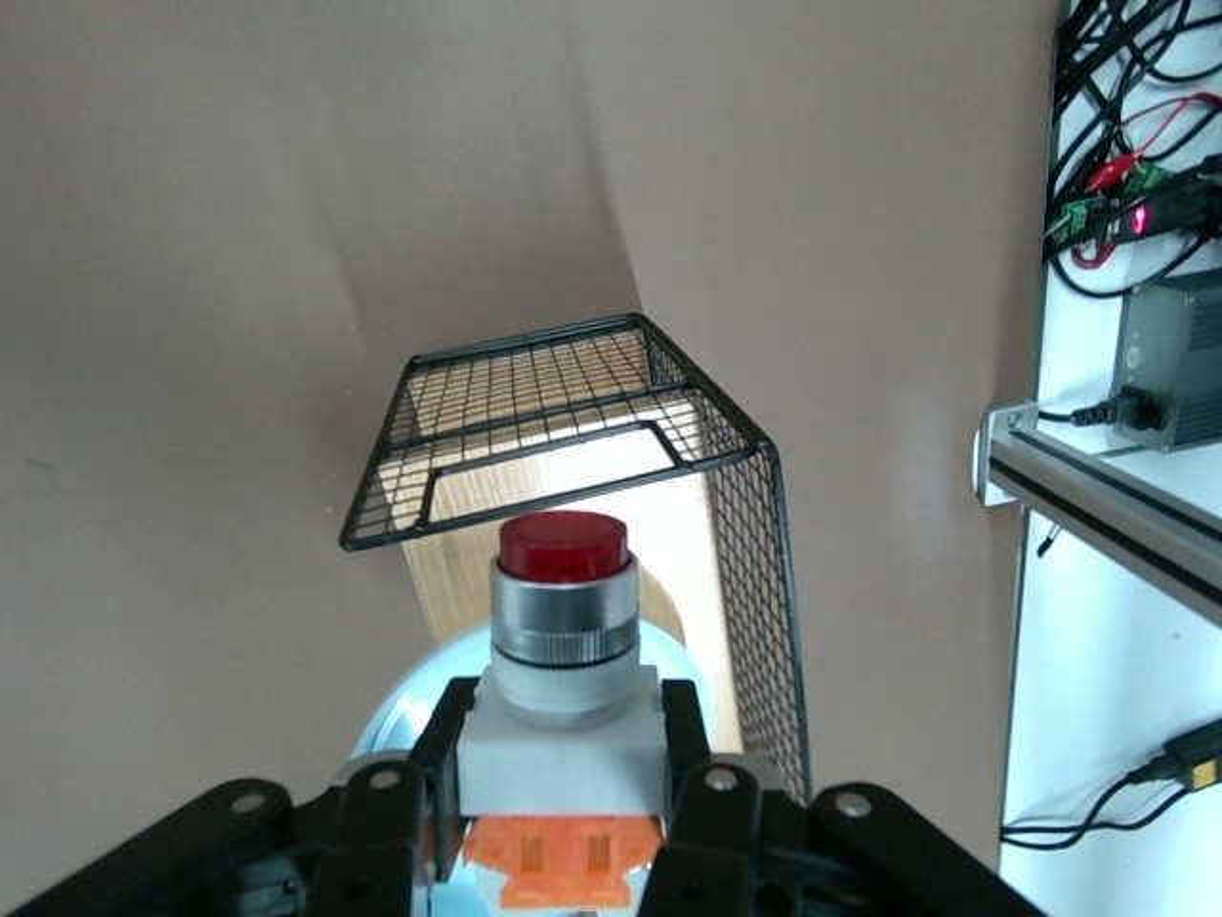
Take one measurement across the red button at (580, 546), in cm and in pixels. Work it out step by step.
Real size ≈ 2.3 cm
Edge pixels: (501, 546), (627, 546)
Size in the image = 627 − 501 = 126 px
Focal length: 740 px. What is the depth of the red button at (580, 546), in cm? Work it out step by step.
Distance from the camera = focal length × real size ÷ size in the image = 740 × 2.3 ÷ 126 = 13.5 cm
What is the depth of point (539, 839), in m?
0.132
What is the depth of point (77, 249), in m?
0.425
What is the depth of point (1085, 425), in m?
0.570
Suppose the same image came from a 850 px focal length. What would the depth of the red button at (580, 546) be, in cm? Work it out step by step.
Distance from the camera = focal length × real size ÷ size in the image = 850 × 2.3 ÷ 126 = 15.5 cm
